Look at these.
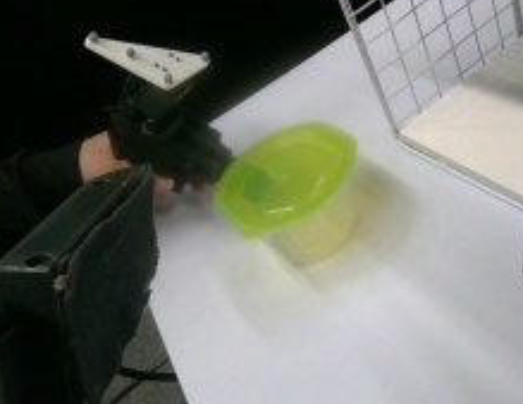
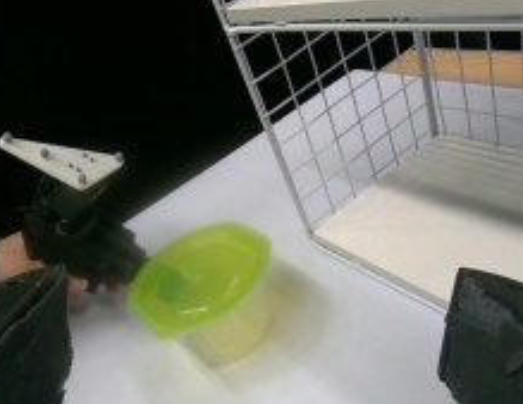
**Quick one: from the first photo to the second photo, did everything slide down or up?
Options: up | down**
down

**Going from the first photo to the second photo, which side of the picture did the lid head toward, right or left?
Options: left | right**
left

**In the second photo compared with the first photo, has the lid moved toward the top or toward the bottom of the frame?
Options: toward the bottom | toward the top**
toward the bottom

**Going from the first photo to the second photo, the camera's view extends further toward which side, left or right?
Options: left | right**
right

